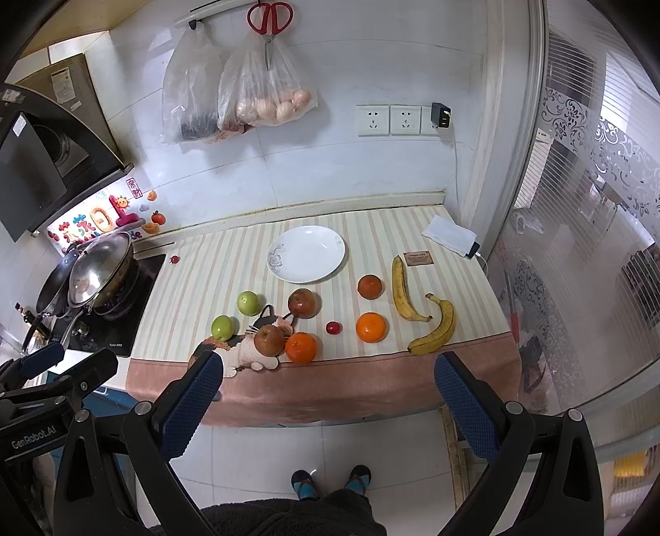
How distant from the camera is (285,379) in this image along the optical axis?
1.597 feet

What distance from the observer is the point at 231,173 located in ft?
2.208

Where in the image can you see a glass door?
[597, 247]

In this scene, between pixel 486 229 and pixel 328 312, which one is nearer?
pixel 328 312

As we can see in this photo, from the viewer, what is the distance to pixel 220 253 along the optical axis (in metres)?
0.750

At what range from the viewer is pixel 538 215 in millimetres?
475

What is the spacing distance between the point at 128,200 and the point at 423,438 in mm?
1598

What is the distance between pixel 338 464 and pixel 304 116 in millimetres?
1347

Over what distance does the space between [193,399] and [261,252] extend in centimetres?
67.3

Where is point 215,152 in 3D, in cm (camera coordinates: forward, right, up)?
(60.8, -32.0, 36.2)

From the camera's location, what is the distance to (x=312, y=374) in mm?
488

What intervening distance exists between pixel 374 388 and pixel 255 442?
0.956 meters

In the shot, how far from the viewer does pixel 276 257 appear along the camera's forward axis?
0.688 metres

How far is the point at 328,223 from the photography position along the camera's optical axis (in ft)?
2.541

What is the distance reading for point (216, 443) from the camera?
3.413ft

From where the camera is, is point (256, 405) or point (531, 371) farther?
point (531, 371)

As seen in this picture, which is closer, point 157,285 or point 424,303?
point 424,303

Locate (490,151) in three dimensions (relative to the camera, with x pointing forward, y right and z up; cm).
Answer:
(49.7, 41.9, 32.9)
